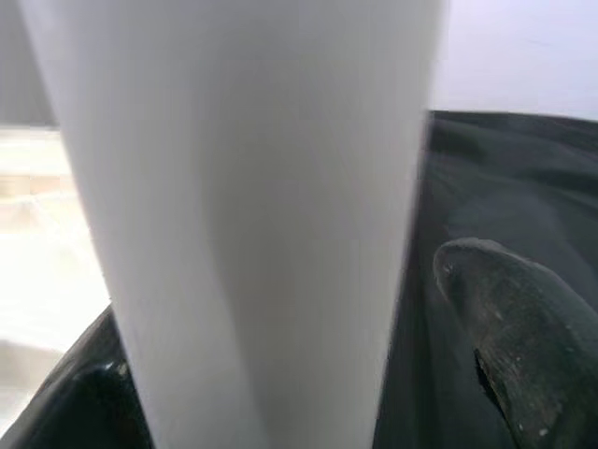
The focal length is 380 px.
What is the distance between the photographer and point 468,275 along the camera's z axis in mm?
79

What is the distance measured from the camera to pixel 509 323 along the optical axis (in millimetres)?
70

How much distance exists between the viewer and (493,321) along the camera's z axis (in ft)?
0.239

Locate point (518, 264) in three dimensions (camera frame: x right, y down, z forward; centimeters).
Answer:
(4.2, 0.9, 7.2)

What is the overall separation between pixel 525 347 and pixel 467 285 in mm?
17

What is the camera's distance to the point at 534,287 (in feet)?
0.222

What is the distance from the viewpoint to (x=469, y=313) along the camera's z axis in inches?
3.16

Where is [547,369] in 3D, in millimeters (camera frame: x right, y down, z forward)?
(41, 24, 62)

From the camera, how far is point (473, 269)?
7.8 centimetres

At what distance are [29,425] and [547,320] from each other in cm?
8.3

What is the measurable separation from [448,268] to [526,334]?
0.024 m

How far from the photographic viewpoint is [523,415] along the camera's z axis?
0.215 feet

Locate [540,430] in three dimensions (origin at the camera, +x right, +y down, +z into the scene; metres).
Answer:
(0.040, 0.035, 0.063)

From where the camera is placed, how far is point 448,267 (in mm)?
88

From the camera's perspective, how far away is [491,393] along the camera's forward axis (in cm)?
7.6
